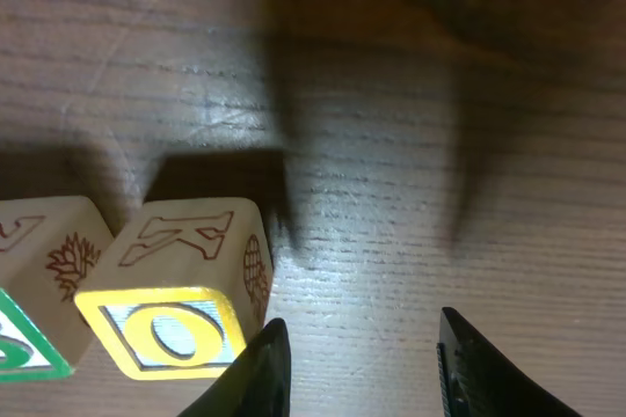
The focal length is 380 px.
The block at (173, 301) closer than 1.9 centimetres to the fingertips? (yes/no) No
